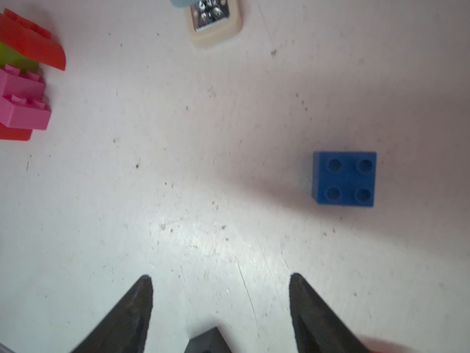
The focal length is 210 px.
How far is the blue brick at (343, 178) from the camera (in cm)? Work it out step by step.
Actual size ≈ 3.1 cm
Endpoints: (342, 205), (344, 152)
Size in pixels = √((344 − 342)² + (205 − 152)²) = 53 px
Distance from the camera = focal length × actual size / size in pixels = 210 × 3.1 / 53 = 12.3 cm
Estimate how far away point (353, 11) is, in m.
0.137
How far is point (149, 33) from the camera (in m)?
0.173
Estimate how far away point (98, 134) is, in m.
0.193
